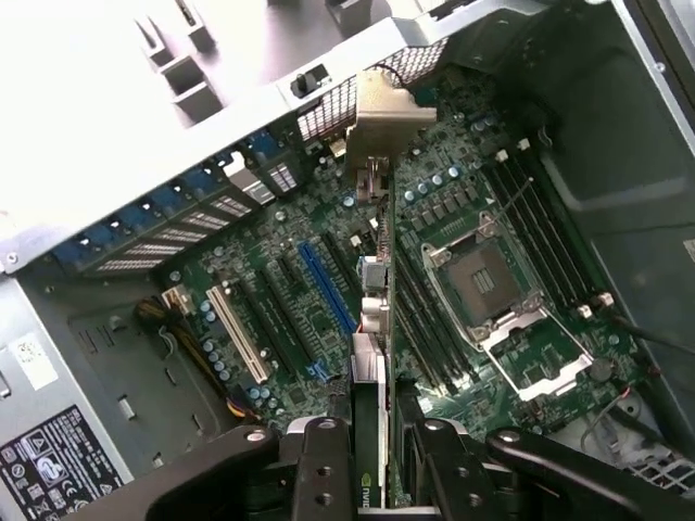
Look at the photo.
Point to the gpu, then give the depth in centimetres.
(x=369, y=369), 15 cm
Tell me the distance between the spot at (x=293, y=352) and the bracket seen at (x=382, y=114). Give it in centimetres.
27
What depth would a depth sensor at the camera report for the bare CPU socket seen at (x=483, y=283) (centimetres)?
36
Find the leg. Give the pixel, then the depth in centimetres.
no leg visible
